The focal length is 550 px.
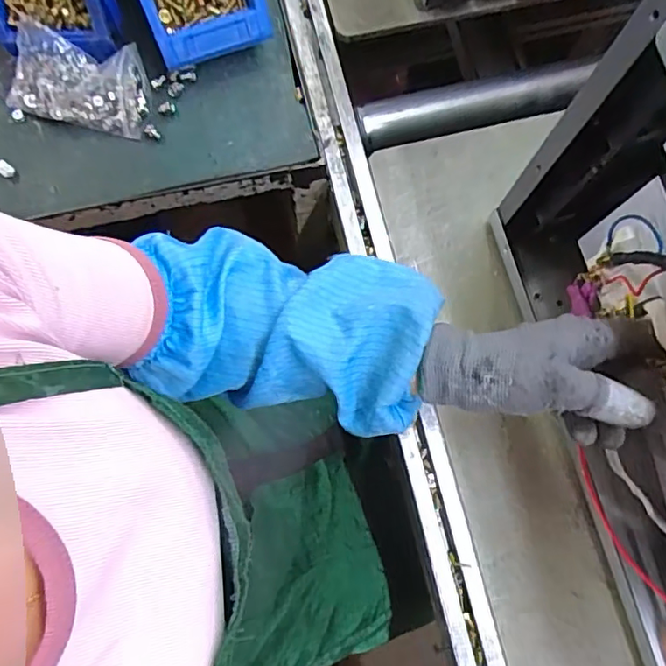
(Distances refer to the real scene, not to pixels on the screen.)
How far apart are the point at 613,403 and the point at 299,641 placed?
0.401m

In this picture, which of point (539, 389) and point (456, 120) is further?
point (456, 120)

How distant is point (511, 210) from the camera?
0.496 meters

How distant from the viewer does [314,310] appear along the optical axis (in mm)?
362

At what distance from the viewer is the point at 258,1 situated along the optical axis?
20.74 inches

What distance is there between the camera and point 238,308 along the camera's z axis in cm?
36.7

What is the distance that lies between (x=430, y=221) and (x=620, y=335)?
25.0 cm

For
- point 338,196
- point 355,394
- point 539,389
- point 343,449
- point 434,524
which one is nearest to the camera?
point 539,389

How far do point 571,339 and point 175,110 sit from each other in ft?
1.388

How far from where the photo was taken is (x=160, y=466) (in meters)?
0.288

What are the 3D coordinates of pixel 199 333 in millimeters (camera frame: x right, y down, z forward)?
(-83, 1, 348)

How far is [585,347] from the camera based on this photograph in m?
0.333

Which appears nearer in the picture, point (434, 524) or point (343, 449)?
point (434, 524)

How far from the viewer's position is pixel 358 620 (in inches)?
22.69

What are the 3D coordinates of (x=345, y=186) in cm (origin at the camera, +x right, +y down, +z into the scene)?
(1.3, -14.7, 56.0)

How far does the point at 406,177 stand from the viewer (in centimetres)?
56.0

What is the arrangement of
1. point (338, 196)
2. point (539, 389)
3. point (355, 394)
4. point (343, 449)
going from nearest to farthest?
point (539, 389) < point (355, 394) < point (338, 196) < point (343, 449)

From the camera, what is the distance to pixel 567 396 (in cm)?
31.7

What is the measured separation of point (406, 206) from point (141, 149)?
261mm

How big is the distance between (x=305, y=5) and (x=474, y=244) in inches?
12.45

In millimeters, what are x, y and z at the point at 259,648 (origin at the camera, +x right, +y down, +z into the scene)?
(-66, 286, 498)

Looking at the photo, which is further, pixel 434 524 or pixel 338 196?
pixel 338 196

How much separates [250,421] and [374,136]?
331 millimetres
